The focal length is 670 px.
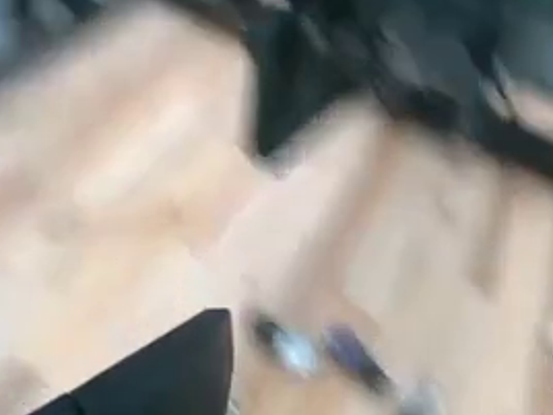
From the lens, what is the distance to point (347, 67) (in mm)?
368

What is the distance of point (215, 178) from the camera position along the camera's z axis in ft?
2.059

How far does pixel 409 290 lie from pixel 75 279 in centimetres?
27.5

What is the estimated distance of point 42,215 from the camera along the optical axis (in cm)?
55.4

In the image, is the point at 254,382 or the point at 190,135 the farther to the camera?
the point at 190,135

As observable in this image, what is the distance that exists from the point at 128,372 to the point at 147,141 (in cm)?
57.9

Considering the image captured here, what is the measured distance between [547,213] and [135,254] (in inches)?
17.39

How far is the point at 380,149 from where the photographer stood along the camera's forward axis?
719 mm

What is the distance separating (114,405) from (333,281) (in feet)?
1.649

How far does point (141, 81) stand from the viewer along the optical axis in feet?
2.323

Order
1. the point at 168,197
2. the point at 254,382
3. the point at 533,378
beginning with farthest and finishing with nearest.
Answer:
1. the point at 168,197
2. the point at 533,378
3. the point at 254,382

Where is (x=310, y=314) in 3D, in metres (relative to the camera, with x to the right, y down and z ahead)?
(0.028, 0.086, 0.540)

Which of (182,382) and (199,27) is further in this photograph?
(199,27)

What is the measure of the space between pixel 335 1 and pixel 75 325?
0.959 ft

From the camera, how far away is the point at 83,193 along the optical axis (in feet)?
1.901

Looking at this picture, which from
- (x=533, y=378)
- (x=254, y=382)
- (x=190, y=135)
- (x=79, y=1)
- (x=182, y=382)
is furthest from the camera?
(x=79, y=1)

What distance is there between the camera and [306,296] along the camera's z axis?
551 mm

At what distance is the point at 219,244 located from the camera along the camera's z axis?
57.2cm

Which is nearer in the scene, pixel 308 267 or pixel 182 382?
pixel 182 382

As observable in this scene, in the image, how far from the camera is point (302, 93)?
14.84 inches

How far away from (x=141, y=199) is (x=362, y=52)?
0.948 feet

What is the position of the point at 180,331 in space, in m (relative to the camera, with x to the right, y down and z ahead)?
(-0.013, 0.017, 0.096)

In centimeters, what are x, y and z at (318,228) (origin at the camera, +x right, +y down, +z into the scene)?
(4.0, 1.9, 61.2)
